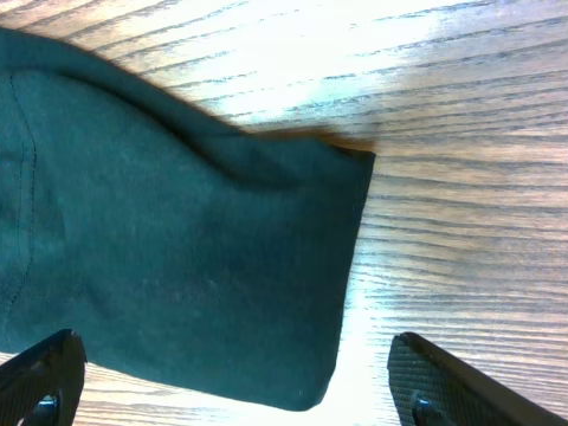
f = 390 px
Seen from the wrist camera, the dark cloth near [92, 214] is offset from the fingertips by 2.9 in left.
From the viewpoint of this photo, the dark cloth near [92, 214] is 7.7 in away.
